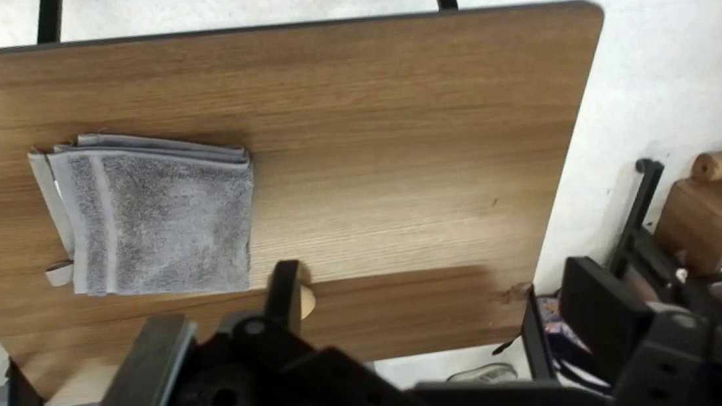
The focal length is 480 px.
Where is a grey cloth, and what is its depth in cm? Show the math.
Pixel: (157, 194)
Edge pixels: (68, 215), (250, 211)
Span in the image = √((250 - 68)² + (215 - 211)²) = 182 px
Physical span ≈ 15.9 cm
Depth = focal length · physical span / span in the image = 480 · 15.9 / 182 = 41.9 cm
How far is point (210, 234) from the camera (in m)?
0.46
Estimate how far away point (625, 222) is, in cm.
146.4
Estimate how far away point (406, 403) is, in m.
0.08
